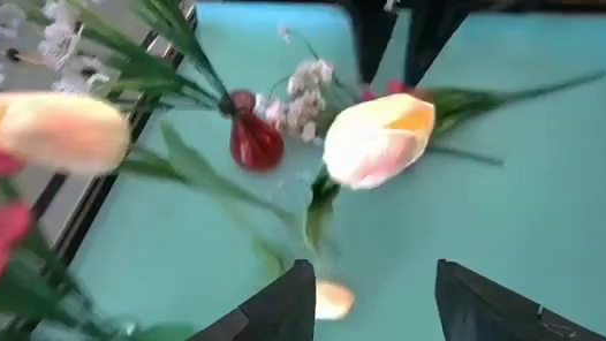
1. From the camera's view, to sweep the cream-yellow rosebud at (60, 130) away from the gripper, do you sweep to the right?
No
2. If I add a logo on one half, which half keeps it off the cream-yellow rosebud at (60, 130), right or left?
Right
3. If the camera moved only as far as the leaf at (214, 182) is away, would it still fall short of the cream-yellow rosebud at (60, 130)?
No
